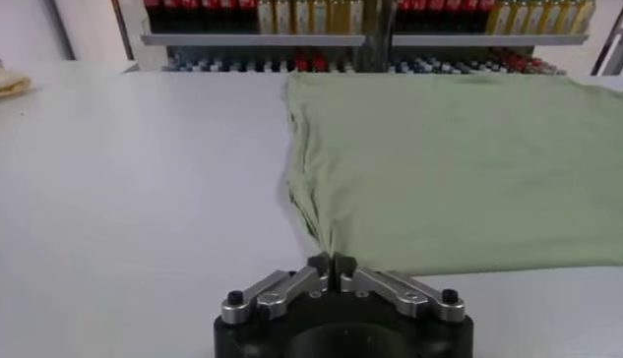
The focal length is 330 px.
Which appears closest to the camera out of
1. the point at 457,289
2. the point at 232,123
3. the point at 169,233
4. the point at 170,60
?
the point at 457,289

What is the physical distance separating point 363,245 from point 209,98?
0.358 meters

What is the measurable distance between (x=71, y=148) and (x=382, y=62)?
1145 millimetres

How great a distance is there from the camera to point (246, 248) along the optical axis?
240mm

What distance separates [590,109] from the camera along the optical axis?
482 mm

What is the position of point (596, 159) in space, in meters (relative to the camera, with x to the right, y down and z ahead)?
(0.317, -0.021, 0.357)

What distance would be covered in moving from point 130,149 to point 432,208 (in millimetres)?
323

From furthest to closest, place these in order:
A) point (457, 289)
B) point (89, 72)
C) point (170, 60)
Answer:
point (170, 60), point (89, 72), point (457, 289)

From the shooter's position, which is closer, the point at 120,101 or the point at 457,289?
the point at 457,289

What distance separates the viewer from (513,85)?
56.8 centimetres

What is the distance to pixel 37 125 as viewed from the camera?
40.5cm

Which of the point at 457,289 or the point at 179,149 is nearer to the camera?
the point at 457,289

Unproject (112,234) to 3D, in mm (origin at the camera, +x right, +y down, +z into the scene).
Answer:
(-154, 43, 249)

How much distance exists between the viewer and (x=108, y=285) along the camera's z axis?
8.27 inches

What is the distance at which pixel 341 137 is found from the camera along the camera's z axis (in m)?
0.385

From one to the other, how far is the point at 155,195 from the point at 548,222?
340mm

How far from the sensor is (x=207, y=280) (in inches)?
8.47

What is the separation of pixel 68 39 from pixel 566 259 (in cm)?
244.1

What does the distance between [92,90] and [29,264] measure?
0.381 metres

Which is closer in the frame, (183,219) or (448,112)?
(183,219)

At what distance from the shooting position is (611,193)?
0.306 metres

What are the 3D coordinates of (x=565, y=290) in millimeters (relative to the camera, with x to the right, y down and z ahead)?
(170, 75, 213)

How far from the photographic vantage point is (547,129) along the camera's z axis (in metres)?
0.418
